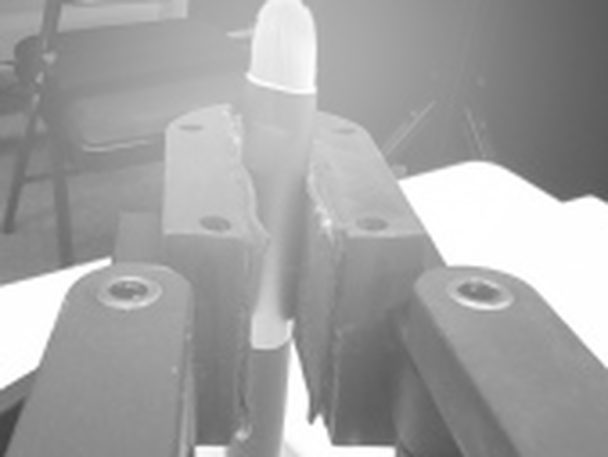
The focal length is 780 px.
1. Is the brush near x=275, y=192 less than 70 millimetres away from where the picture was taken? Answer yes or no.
no
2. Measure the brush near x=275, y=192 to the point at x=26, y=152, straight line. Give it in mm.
Best guess: 1281 millimetres.
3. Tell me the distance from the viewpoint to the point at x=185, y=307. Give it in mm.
73 millimetres or so.
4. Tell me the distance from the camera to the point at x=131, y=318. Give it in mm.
It's roughly 71 millimetres from the lens.
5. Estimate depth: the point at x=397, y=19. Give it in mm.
Maybe 1433 millimetres.
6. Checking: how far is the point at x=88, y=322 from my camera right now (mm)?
The camera is 69 millimetres from the point at x=88, y=322.
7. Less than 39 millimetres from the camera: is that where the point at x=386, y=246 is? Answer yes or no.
no
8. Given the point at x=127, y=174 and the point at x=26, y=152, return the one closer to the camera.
Pretty sure it's the point at x=26, y=152.
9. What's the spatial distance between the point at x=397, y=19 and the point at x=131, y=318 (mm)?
approx 1428 millimetres
